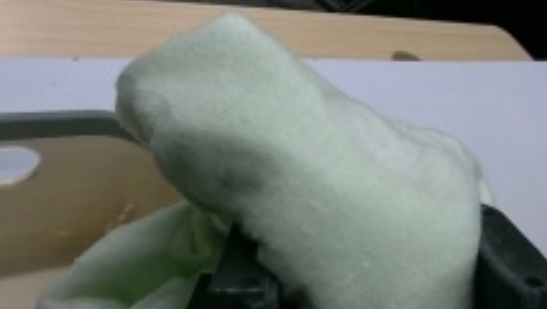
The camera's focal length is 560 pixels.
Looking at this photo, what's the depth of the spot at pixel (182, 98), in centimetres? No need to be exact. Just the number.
8
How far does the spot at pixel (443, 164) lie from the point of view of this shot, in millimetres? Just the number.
90
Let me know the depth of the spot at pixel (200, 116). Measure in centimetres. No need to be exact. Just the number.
8
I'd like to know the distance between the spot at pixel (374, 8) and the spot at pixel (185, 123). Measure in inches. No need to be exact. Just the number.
63
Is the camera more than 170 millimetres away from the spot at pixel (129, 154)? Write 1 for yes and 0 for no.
1
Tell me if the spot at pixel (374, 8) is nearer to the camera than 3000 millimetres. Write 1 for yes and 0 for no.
1
